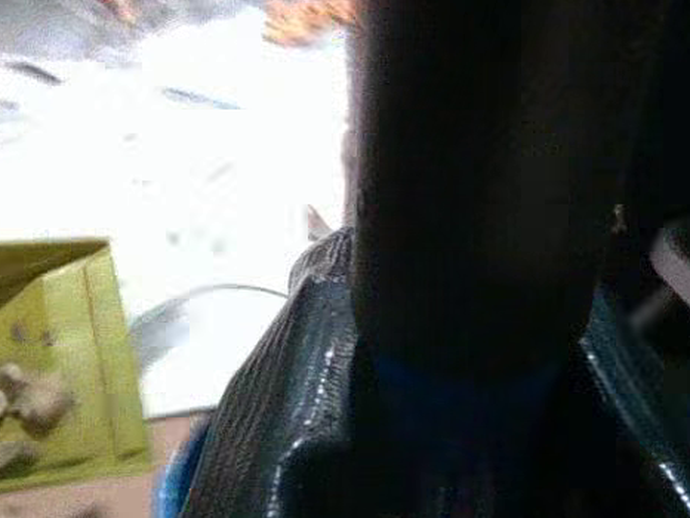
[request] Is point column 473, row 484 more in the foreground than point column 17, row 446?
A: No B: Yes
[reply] B: Yes
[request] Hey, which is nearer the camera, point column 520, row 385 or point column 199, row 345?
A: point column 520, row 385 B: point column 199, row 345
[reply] A: point column 520, row 385
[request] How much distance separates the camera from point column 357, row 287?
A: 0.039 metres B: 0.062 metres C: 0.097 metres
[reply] B: 0.062 metres
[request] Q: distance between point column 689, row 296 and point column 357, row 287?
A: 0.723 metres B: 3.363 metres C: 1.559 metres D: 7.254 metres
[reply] A: 0.723 metres
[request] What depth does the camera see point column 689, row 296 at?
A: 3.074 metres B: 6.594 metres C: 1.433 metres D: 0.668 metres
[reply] D: 0.668 metres
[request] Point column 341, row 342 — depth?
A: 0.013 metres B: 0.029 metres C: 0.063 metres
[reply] C: 0.063 metres
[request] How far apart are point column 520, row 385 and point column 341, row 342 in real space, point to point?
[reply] 0.018 metres
